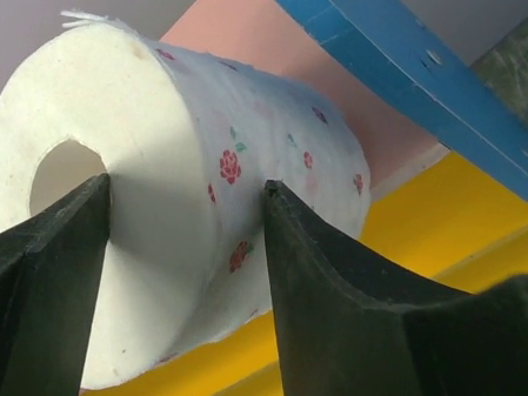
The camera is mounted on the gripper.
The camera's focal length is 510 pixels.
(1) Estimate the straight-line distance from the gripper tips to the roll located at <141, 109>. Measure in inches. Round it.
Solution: 1 inch
